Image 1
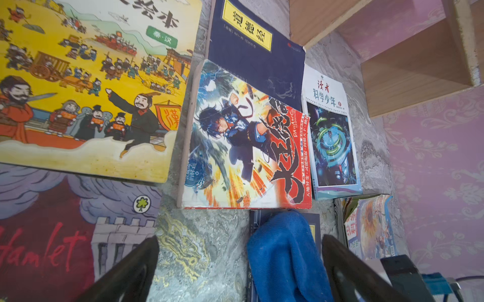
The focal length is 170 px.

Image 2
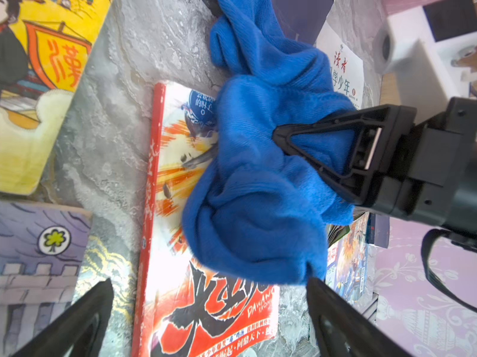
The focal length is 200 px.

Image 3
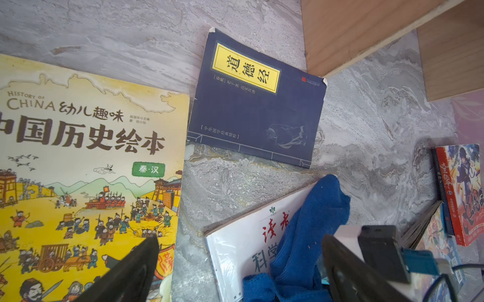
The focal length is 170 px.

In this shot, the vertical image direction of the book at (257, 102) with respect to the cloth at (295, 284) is up.
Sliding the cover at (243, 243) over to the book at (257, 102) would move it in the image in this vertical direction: up.
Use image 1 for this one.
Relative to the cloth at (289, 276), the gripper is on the left.
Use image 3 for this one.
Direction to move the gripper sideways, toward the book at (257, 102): right.
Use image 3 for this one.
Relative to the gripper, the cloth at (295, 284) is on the right.
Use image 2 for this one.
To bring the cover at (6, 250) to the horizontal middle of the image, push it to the right.
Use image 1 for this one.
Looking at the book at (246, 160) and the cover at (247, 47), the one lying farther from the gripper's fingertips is the cover.
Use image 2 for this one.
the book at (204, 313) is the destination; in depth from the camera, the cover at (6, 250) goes farther
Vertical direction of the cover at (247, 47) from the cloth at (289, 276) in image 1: up
